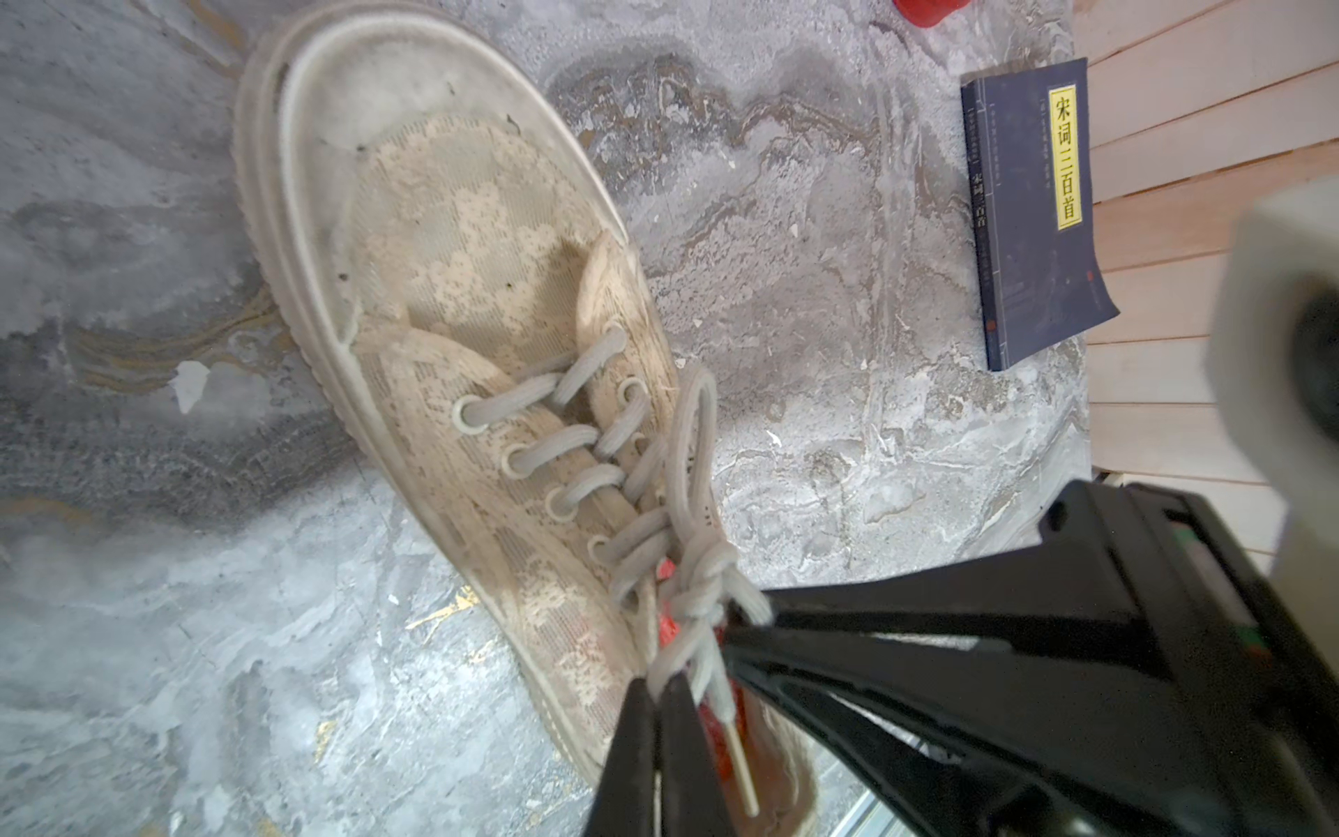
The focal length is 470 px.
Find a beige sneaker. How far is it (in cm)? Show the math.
Location: (439, 236)
Edge pixels: (365, 451), (647, 291)
Size in the image = √((647 - 365)² + (451 - 291)²) = 324 px
Real size ≈ 8.5 cm
Depth = focal length · real size / size in the image = 470 · 8.5 / 324 = 12.3 cm
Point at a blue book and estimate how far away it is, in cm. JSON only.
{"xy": [1025, 111], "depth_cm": 32.2}
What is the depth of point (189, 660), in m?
0.127
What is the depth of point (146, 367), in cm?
11.9
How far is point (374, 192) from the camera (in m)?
0.103
